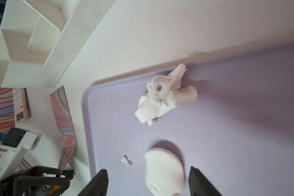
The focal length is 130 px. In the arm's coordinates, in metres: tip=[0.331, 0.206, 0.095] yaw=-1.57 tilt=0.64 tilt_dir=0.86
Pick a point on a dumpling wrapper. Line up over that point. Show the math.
Dumpling wrapper: pixel (164, 174)
Going straight down, the gripper lands at: (182, 142)
Gap right in the picture ≈ -0.023 m
Gap up in the picture ≈ -0.048 m
Picture right, in the arm's axes = (cos(yaw), sin(yaw)) = (cos(-1.57), sin(-1.57)) = (0.001, -1.000)
Picture up, in the arm's axes = (-sin(yaw), cos(yaw)) = (1.000, 0.001)
Move = gap right × picture right + gap up × picture up = -0.023 × (0.001, -1.000) + (-0.048) × (1.000, 0.001) = (-0.048, 0.023) m
Goal = tip + move = (0.331, 0.206) + (-0.048, 0.023) = (0.283, 0.229) m
Distance to move = √((-0.048)² + 0.023²) = 0.053 m
Already lined up (within 0.02 m)? 0.053 ≥ 0.02, so no
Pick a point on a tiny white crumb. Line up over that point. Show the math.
Tiny white crumb: pixel (125, 161)
Going straight down, the gripper lands at: (182, 142)
Gap right in the picture ≈ -0.095 m
Gap up in the picture ≈ -0.048 m
Picture right, in the arm's axes = (cos(yaw), sin(yaw)) = (cos(-1.57), sin(-1.57)) = (0.001, -1.000)
Picture up, in the arm's axes = (-sin(yaw), cos(yaw)) = (1.000, 0.001)
Move = gap right × picture right + gap up × picture up = -0.095 × (0.001, -1.000) + (-0.048) × (1.000, 0.001) = (-0.048, 0.095) m
Goal = tip + move = (0.331, 0.206) + (-0.048, 0.095) = (0.283, 0.301) m
Distance to move = √((-0.048)² + 0.095²) = 0.106 m
Already lined up (within 0.02 m)? 0.106 ≥ 0.02, so no
